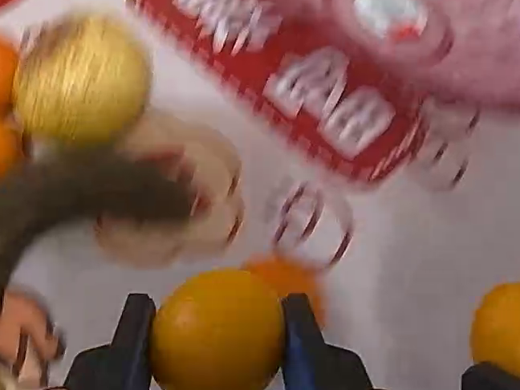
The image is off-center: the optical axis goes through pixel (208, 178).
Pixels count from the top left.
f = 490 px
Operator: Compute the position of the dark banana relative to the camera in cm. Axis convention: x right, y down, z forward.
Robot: (-7.7, 1.9, 21.1)
